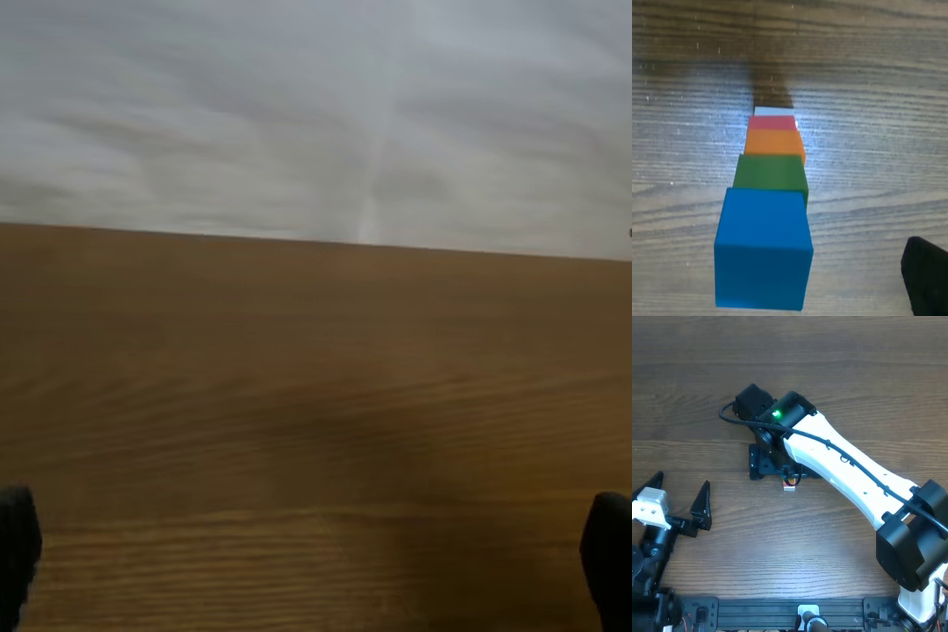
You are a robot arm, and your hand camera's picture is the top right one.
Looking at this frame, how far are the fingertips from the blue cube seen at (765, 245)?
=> 0.014 m
